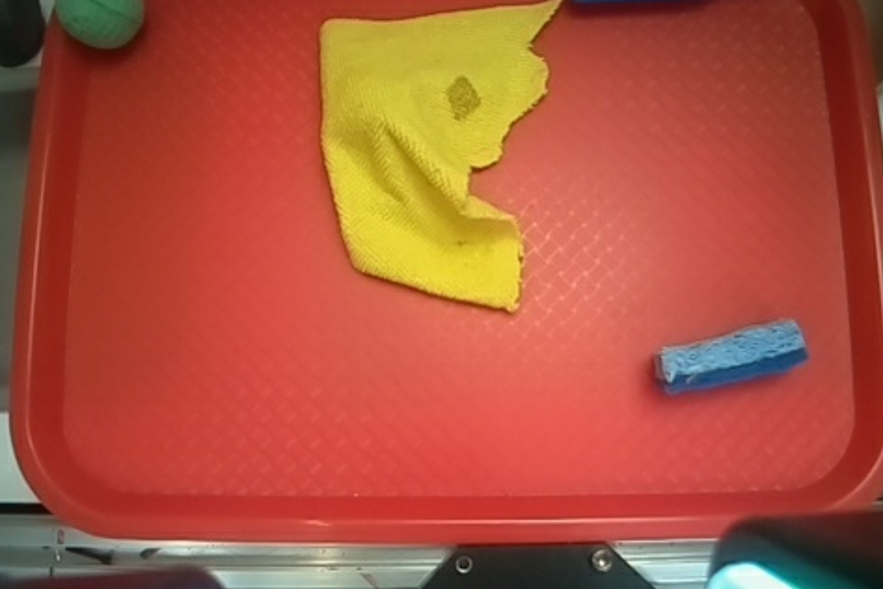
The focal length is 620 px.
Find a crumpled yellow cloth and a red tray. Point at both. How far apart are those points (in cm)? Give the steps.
Crumpled yellow cloth: pixel (425, 148), depth ≈ 30.7 cm
Red tray: pixel (477, 446), depth ≈ 31.0 cm
Offset across the image ≈ 15.2 cm
Depth offset = 31.0 − 30.7 = 0.3 cm
Straight-line distance = √(offset across the image² + depth offset²) = √(15.2² + 0.3²) = 15.2 cm
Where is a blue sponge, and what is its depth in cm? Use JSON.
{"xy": [731, 356], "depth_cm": 29.7}
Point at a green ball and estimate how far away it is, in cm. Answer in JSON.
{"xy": [101, 0], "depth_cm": 29.6}
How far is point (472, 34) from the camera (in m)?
0.324
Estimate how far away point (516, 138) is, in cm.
32.3
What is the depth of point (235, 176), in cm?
31.9
